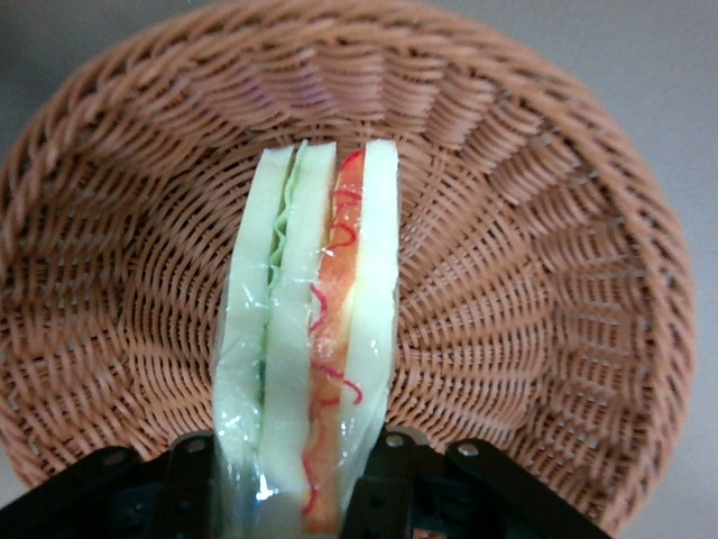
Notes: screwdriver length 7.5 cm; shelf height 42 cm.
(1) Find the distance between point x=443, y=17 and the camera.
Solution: ~0.139m.
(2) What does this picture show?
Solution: A black robotic gripper holds a plastic-wrapped sandwich over a round brown wicker basket on a grey surface.
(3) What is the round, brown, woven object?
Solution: A wicker basket
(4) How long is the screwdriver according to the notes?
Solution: The screwdriver is 7.5 cm long.
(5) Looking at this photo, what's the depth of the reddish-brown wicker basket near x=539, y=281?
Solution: ~0.203m.
